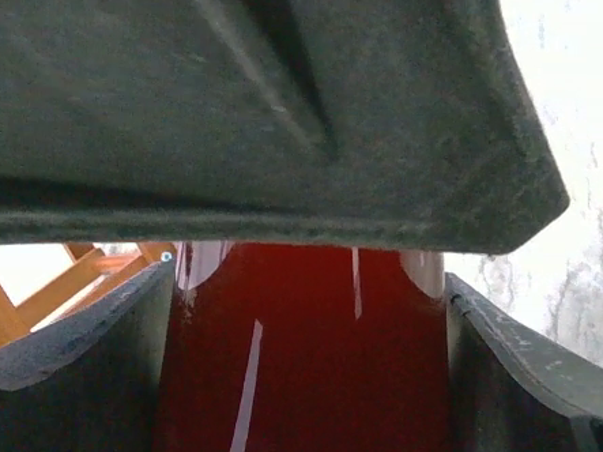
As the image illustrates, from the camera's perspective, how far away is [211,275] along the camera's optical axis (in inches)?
4.17

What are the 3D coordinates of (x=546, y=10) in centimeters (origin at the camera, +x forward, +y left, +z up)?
(23.9, -10.3, 9.1)

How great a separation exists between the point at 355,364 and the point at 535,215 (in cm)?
4.2

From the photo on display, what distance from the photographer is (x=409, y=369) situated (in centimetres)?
10.6

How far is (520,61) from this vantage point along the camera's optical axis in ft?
0.795

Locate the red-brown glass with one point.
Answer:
(304, 428)

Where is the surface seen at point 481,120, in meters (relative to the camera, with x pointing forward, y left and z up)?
(0.065, -0.020, 0.012)

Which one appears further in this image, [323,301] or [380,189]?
[323,301]

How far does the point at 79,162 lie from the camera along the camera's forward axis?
0.182 feet

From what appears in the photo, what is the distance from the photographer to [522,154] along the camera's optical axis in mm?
68

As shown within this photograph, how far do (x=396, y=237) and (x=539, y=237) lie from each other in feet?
0.555

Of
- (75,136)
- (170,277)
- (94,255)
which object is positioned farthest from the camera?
(94,255)

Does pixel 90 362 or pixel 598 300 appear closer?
pixel 90 362

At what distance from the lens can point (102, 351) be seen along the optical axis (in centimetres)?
9.7

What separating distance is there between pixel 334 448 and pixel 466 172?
56 millimetres

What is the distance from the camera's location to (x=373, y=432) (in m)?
0.102

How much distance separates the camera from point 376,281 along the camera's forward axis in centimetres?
10.3
